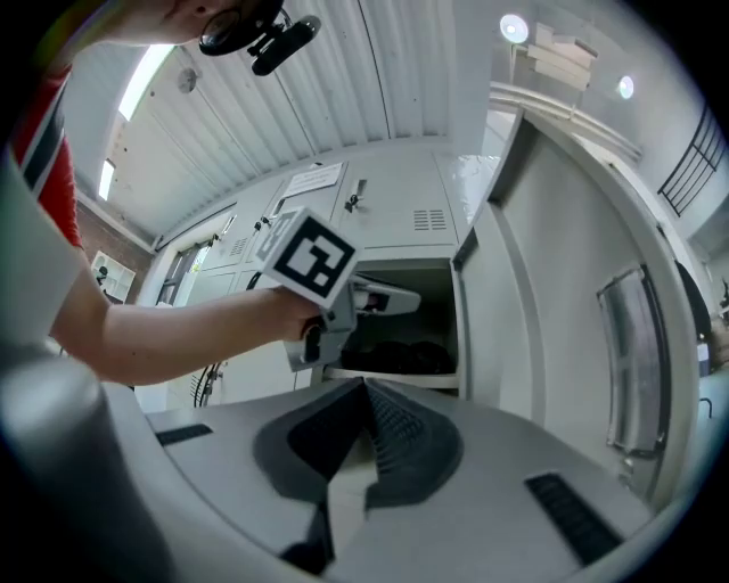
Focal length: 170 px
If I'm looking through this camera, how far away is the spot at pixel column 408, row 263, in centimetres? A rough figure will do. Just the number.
34
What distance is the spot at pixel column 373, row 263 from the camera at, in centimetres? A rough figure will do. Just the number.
35
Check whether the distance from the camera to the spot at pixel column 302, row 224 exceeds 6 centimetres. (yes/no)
Yes
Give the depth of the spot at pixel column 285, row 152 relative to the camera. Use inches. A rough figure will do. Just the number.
53
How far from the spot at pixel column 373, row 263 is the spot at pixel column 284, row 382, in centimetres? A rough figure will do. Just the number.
29
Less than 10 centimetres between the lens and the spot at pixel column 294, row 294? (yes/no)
No
